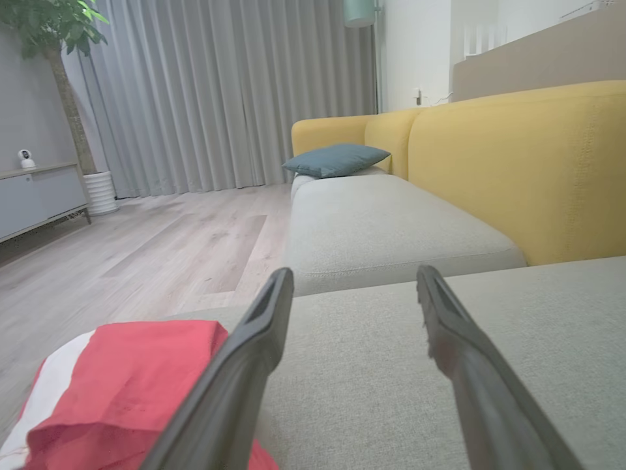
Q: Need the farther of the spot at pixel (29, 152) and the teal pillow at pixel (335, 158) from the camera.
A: Of the spot at pixel (29, 152) and the teal pillow at pixel (335, 158), the one farther from the camera is the spot at pixel (29, 152).
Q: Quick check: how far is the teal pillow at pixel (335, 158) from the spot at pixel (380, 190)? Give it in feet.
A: In the real scene, the teal pillow at pixel (335, 158) and the spot at pixel (380, 190) are separated by 2.0 ft, point to point.
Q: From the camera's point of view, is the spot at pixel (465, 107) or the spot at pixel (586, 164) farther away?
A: Of the spot at pixel (586, 164) and the spot at pixel (465, 107), the more remote from the camera is the spot at pixel (465, 107).
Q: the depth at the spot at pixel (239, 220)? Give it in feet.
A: In camera coordinates, the spot at pixel (239, 220) has a depth of 7.8 ft.
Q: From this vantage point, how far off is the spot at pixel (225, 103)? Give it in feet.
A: The spot at pixel (225, 103) is at a depth of 11.6 ft.
